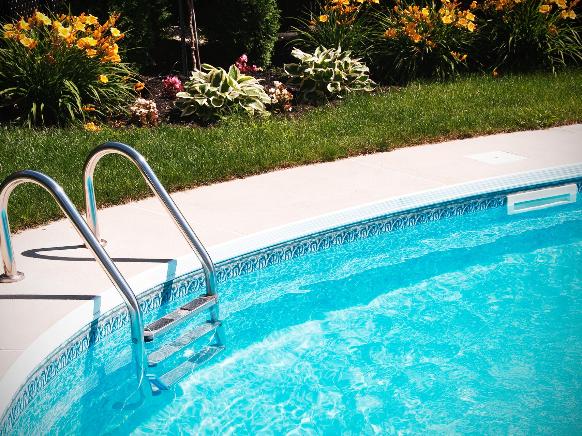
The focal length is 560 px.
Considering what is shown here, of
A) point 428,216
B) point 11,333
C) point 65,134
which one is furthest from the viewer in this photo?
point 65,134

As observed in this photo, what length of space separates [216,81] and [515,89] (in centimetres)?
420

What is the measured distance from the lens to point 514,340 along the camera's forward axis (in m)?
3.52

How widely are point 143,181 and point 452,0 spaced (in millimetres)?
8851

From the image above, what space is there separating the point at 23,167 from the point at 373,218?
10.2 ft

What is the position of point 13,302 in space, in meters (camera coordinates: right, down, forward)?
(-1.53, 0.47, 3.07)

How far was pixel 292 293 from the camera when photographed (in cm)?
398

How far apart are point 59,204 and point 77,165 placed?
2.64m

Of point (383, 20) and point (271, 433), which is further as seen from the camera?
point (383, 20)

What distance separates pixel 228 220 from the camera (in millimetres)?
4257

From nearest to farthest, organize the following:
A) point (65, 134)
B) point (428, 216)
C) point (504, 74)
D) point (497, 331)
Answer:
point (497, 331), point (428, 216), point (65, 134), point (504, 74)

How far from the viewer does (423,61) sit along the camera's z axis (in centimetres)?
894

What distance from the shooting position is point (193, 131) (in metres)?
6.19

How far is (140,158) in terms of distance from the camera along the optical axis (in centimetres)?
302

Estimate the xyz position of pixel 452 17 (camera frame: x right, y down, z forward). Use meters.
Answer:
(2.52, -3.13, 8.84)

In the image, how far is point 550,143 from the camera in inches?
242

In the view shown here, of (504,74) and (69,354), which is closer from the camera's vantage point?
(69,354)

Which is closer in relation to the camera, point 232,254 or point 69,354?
point 69,354

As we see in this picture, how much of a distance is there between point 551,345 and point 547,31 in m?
7.12

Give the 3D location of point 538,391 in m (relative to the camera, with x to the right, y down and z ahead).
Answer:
(1.34, 0.94, 3.07)

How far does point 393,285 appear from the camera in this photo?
4128 millimetres

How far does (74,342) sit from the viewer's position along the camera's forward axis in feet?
9.52

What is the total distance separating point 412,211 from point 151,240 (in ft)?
7.02
